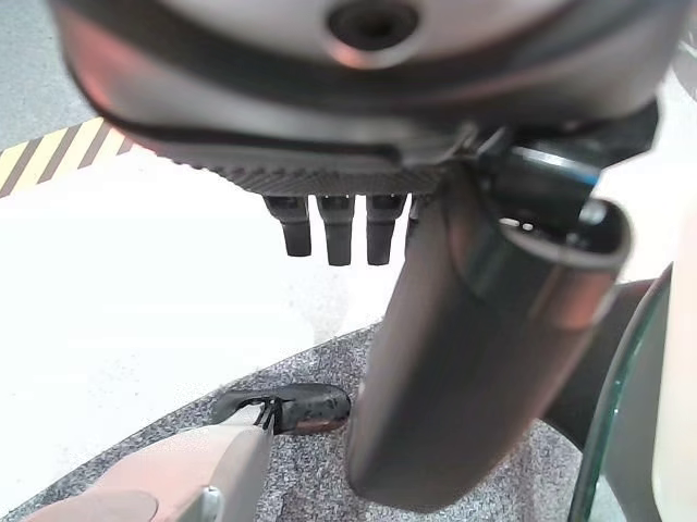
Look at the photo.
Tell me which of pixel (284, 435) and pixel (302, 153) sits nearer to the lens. Pixel (302, 153)
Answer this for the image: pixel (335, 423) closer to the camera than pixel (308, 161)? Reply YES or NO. NO
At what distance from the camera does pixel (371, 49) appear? About 49 mm
